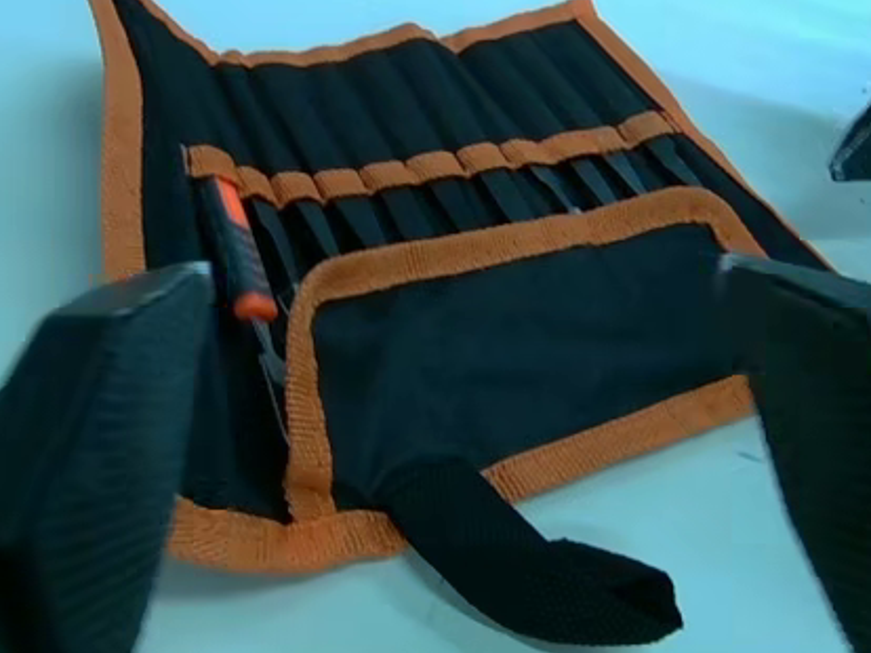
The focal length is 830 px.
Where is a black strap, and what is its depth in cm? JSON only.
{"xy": [552, 590], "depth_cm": 16.1}
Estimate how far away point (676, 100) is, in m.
0.288
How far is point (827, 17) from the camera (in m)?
0.386
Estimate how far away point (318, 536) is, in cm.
16.3
